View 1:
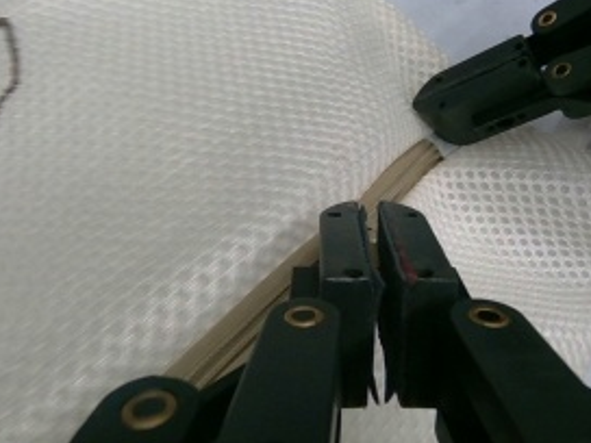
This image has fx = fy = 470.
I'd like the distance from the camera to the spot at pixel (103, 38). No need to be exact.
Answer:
0.14 m
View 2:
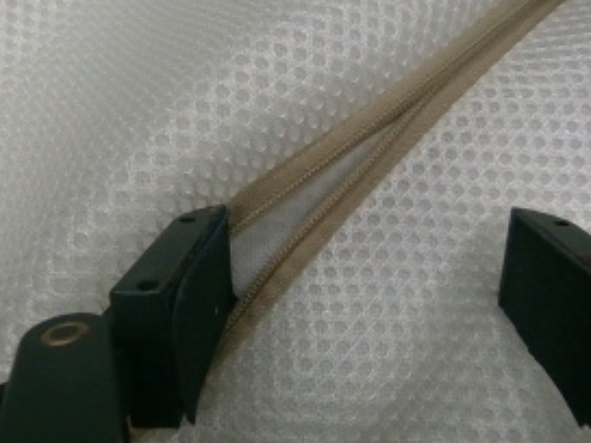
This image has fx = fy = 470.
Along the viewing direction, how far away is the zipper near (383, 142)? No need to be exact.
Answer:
0.10 m
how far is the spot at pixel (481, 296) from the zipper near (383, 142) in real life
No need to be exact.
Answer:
0.04 m
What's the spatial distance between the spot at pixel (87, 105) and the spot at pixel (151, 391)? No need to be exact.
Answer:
0.07 m
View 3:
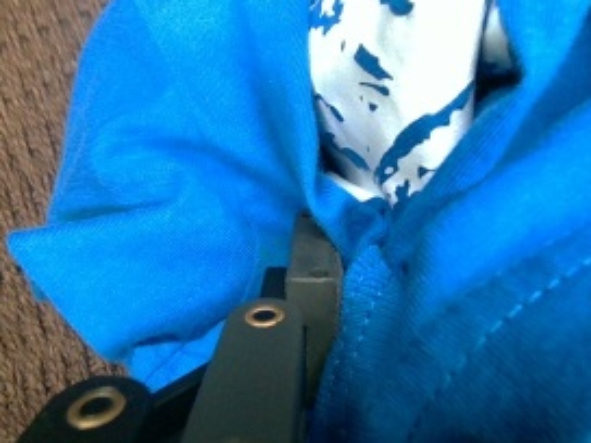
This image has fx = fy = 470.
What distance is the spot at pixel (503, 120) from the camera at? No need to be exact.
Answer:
0.09 m
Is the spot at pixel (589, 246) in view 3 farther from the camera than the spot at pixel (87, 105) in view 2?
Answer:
No
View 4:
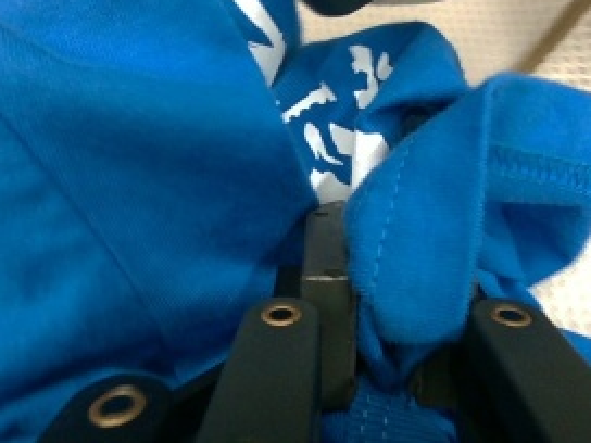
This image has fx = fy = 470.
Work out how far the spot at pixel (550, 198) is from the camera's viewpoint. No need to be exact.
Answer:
0.09 m
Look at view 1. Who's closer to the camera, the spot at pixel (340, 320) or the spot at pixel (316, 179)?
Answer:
The spot at pixel (340, 320)
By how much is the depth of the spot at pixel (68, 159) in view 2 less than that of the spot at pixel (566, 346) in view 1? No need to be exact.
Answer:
0.02 m
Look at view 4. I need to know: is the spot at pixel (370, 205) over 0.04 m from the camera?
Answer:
Yes
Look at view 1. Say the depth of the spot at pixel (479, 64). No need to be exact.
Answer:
0.15 m
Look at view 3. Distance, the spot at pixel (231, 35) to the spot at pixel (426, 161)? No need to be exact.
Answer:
0.06 m
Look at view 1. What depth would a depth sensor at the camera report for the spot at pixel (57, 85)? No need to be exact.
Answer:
0.13 m
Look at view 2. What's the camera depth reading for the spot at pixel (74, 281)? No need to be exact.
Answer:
0.09 m
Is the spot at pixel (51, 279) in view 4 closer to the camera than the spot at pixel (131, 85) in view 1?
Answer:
Yes
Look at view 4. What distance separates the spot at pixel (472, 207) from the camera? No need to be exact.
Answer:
0.07 m
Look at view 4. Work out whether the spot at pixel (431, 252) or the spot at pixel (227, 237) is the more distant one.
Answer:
The spot at pixel (227, 237)
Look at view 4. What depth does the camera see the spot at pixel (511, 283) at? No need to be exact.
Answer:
0.10 m
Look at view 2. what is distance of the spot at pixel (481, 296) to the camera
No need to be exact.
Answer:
0.09 m
